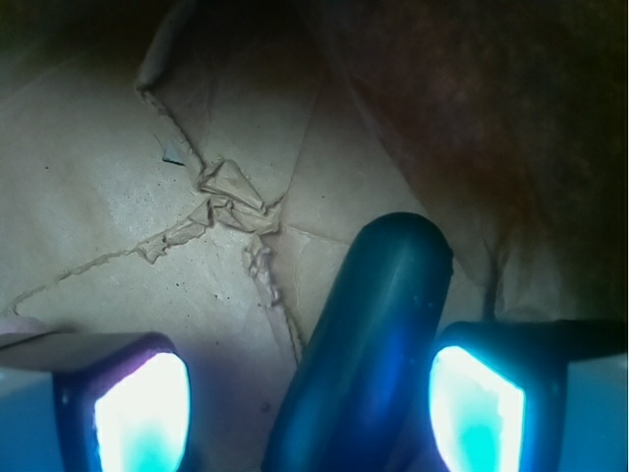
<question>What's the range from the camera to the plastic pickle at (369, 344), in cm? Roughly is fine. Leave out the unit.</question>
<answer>7</answer>
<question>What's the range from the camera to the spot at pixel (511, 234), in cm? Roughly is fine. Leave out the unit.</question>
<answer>9</answer>
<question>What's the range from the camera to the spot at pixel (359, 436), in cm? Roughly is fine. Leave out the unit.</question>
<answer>7</answer>
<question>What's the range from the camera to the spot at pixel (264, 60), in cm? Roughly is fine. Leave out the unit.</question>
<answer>10</answer>
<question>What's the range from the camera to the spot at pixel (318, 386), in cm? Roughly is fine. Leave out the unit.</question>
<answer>7</answer>
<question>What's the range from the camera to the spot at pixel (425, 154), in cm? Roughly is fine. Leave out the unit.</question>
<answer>10</answer>
